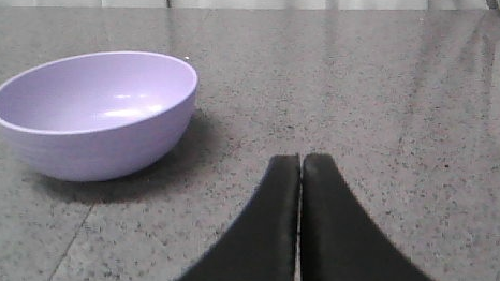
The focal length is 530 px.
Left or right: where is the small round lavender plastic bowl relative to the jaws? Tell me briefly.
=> Hmm, left.
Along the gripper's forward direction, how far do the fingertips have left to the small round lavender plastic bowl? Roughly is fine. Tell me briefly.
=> 272 mm along the approach axis.
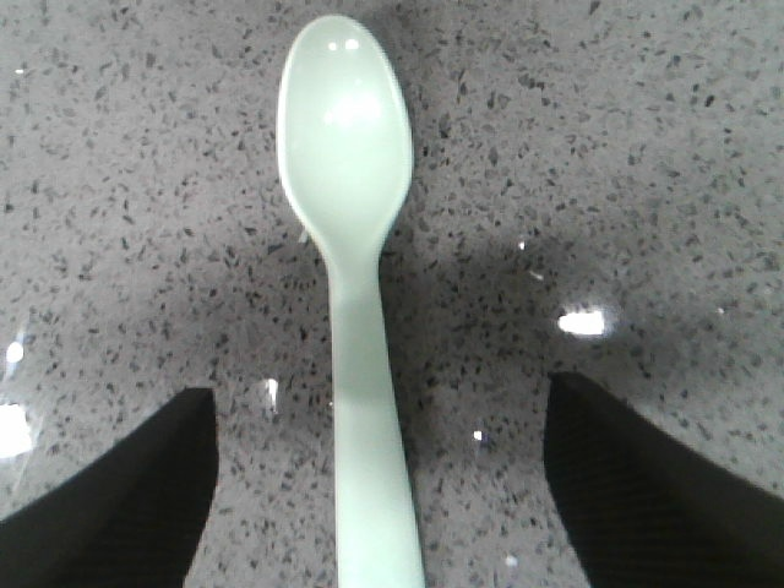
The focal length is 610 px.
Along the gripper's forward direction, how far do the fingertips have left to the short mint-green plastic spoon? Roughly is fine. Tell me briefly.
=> 48 mm along the approach axis.
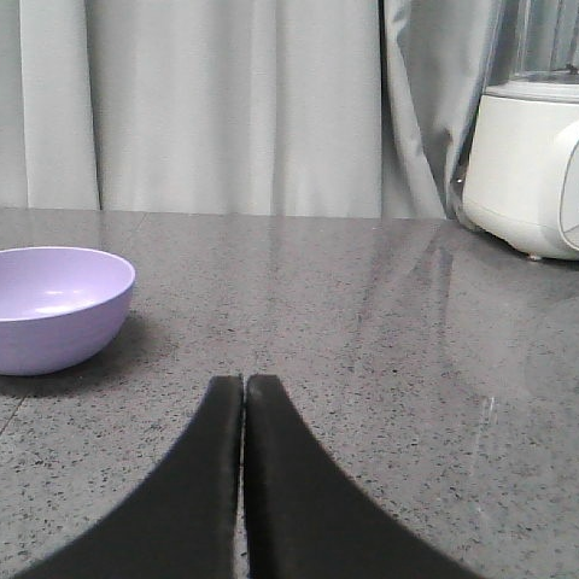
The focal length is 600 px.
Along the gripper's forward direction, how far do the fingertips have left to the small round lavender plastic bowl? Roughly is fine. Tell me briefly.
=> 307 mm along the approach axis.
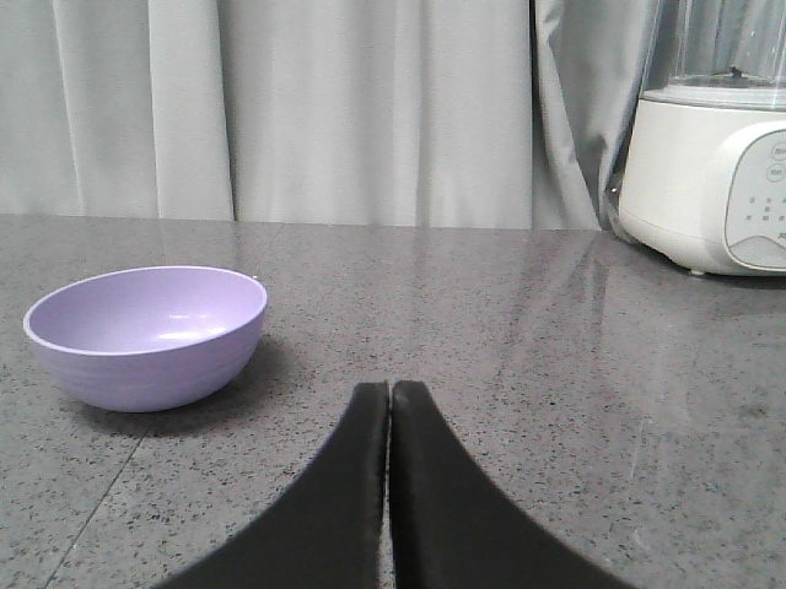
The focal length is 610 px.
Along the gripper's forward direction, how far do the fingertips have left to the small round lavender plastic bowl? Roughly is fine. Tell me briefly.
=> 267 mm along the approach axis.
